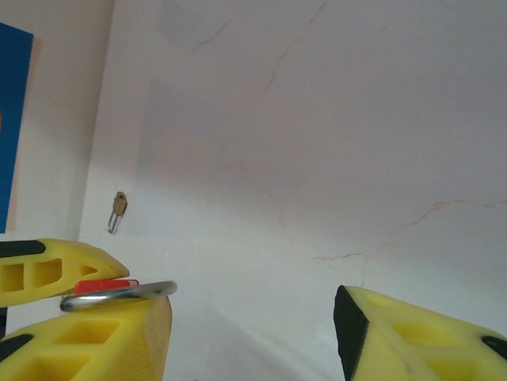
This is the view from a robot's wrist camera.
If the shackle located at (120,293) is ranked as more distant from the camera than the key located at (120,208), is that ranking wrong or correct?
wrong
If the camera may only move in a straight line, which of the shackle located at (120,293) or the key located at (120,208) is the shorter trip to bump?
the shackle
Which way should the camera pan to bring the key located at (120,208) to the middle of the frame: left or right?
left
